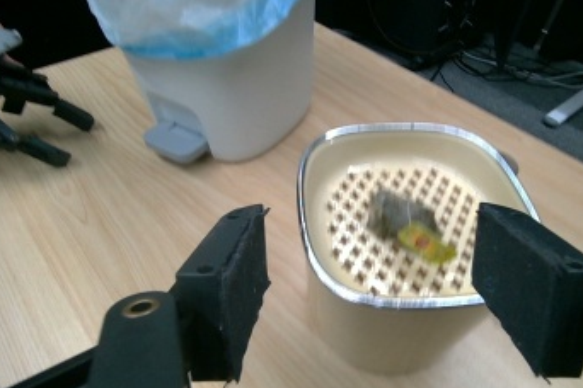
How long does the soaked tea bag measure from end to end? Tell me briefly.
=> The span of the soaked tea bag along its longest direction is 60 millimeters.
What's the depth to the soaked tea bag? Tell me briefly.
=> The z-distance from the camera to the soaked tea bag is 239 millimeters.
